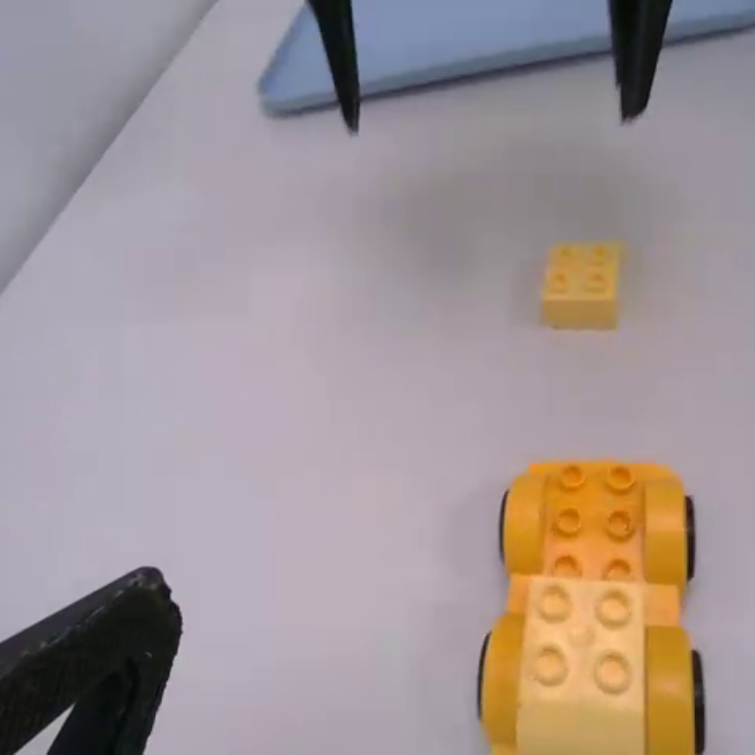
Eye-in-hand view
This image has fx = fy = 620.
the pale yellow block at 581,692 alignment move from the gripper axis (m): right 0.028, down 0.066
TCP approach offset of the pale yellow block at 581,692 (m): 0.035
